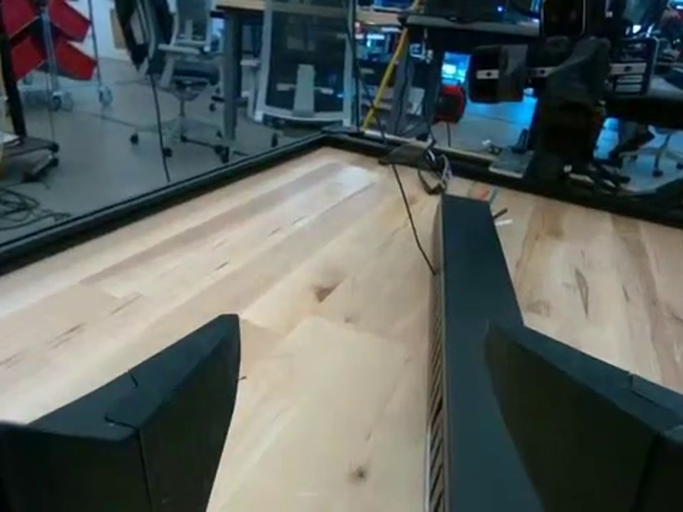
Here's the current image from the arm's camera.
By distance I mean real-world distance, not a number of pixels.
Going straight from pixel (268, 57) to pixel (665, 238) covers 7.1 ft.
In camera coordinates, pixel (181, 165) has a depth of 9.9 ft.
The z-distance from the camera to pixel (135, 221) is 1.5 ft.
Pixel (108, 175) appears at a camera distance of 8.9 ft.
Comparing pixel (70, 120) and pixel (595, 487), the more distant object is pixel (70, 120).
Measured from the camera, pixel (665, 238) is 1.9 ft away.
